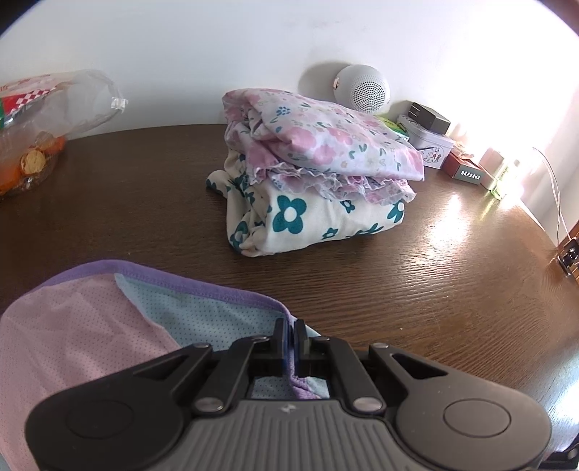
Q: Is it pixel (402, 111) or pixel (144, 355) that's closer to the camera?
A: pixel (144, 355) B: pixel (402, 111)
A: A: pixel (144, 355)
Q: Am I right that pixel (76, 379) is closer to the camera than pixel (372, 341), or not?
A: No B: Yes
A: B: Yes
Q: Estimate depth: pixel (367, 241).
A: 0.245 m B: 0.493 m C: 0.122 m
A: A: 0.245 m
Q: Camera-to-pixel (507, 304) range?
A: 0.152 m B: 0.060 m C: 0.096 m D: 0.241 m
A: D: 0.241 m
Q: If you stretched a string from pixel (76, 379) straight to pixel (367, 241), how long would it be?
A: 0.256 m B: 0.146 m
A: A: 0.256 m
